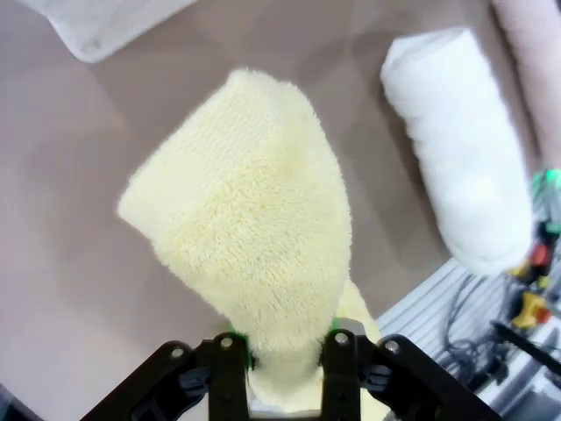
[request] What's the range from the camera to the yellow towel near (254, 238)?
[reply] 0.103 meters
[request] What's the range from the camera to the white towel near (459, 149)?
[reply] 0.198 meters
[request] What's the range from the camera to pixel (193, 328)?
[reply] 0.251 meters
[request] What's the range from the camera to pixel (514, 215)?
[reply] 0.212 meters
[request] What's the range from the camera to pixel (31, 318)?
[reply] 0.212 meters
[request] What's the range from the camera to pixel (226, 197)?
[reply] 0.099 meters
